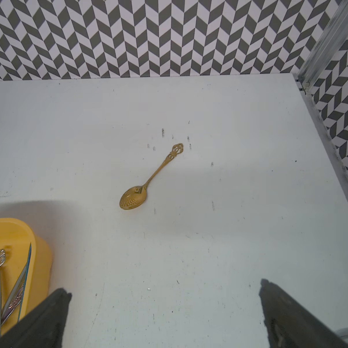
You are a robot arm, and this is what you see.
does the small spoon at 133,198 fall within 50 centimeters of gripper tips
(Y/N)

Y

